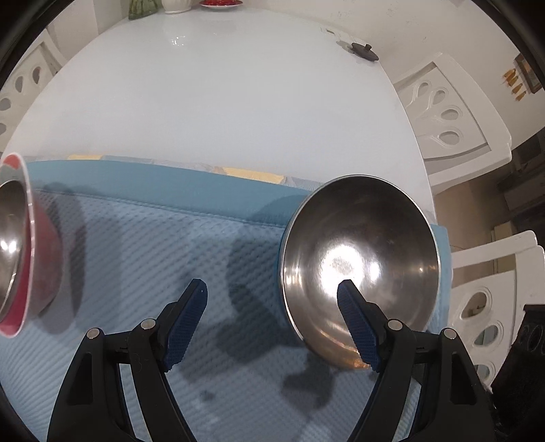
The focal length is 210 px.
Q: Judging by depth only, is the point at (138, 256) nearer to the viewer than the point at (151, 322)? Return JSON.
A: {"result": false}
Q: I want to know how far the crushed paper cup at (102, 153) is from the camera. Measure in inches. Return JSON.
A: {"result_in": null}
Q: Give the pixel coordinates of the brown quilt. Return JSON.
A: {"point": null}
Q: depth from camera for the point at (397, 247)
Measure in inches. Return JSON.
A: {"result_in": 5.4}
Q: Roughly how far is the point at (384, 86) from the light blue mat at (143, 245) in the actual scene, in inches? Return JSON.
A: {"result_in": 17.7}
